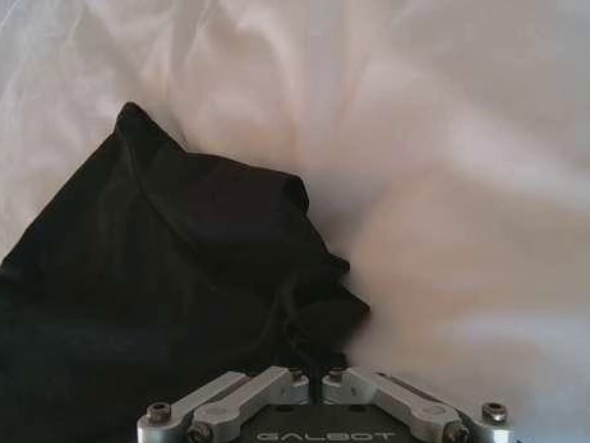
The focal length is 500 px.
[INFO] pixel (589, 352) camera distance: 14.1 cm
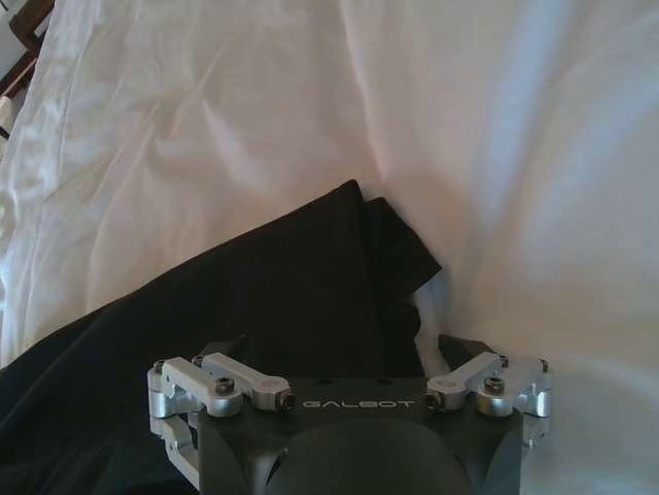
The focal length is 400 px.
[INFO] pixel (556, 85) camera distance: 18.9 cm
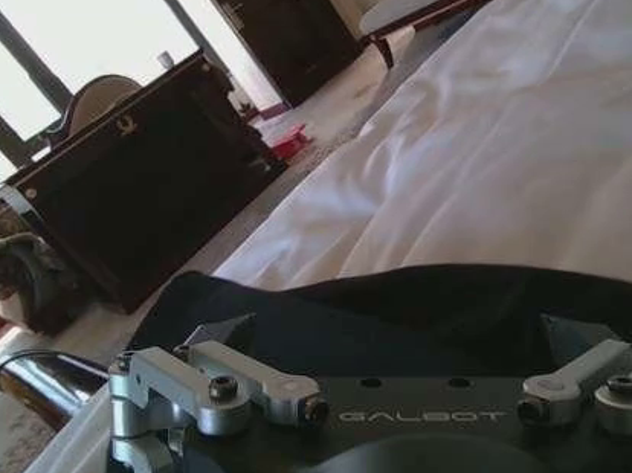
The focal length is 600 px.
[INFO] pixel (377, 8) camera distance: 375.6 cm
